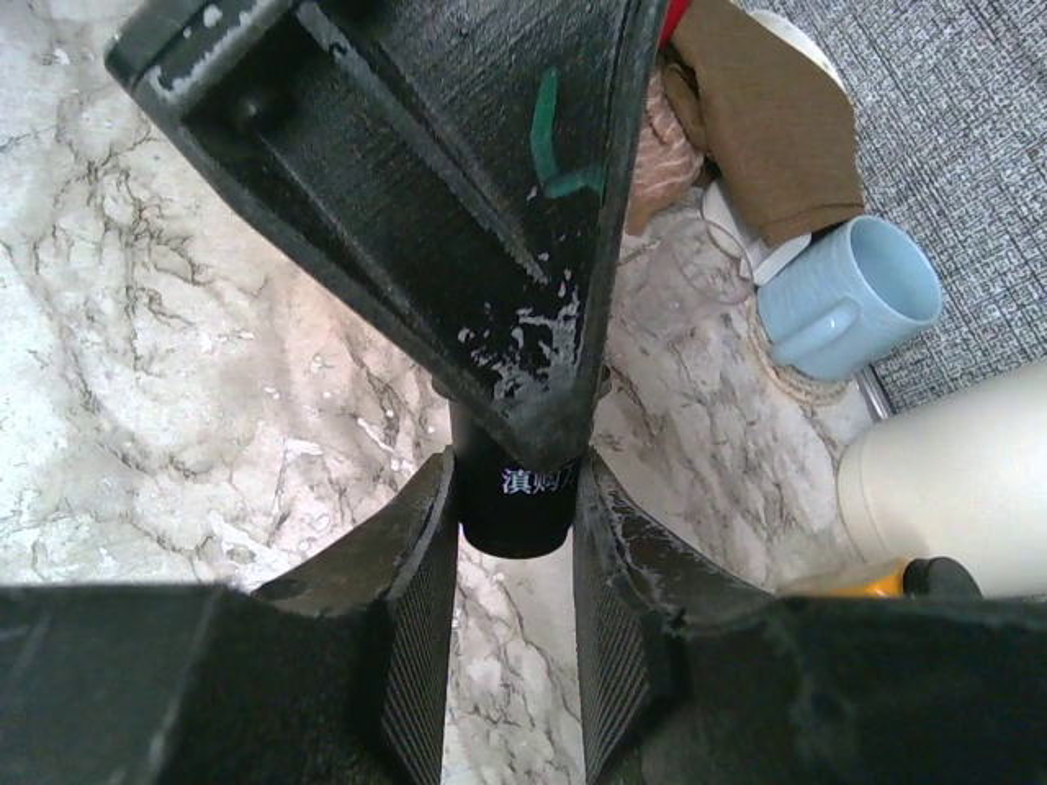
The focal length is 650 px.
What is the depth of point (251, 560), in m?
0.291
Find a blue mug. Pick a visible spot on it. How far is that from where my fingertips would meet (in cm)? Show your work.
Where the fingertips would meet: at (502, 474), depth ≈ 14.9 cm
Blue mug: at (859, 293), depth ≈ 42.6 cm
Forward = object depth - fingertip depth = 42.6 - 14.9 = 27.7 cm
Right of the fingertips ≈ 22.7 cm
Down from the fingertips ≈ -8.6 cm
Total distance = √(forward² + right² + down²) = √(27.7² + 22.7² + (-8.6)²) = 36.8 cm
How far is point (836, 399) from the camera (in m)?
0.505
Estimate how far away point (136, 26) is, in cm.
7.2
